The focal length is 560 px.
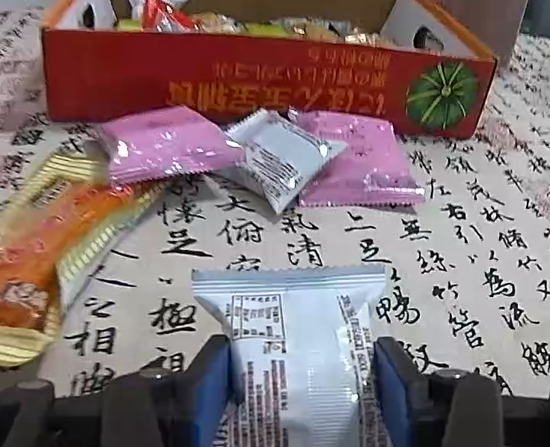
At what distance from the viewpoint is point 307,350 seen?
0.457ft

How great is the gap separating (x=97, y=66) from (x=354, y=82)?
0.571ft

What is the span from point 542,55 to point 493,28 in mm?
147

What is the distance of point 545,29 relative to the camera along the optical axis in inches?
91.21

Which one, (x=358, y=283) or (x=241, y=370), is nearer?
(x=241, y=370)

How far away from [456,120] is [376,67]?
0.268 ft

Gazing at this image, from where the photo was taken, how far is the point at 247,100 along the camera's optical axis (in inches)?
14.80

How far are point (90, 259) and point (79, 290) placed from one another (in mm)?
17

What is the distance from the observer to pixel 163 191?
12.50 inches

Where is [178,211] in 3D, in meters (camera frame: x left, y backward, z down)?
(0.053, -0.304, -0.006)

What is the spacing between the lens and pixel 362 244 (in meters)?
0.299

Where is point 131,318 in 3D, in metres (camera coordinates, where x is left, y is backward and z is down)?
(0.064, -0.240, 0.042)

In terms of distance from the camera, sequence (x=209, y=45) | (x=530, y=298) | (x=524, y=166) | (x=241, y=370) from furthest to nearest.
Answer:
(x=524, y=166)
(x=209, y=45)
(x=530, y=298)
(x=241, y=370)

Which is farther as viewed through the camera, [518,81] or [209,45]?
[518,81]

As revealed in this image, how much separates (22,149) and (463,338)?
0.288m

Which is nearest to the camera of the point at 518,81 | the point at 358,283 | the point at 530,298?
the point at 358,283

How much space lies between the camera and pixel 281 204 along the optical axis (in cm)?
30.5

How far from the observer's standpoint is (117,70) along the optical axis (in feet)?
1.146

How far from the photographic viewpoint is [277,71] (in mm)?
364

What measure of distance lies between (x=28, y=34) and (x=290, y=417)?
51.2 centimetres

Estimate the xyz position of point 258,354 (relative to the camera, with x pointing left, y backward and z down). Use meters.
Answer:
(0.004, -0.138, 0.033)

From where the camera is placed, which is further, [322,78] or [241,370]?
[322,78]

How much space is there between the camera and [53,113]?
363 millimetres
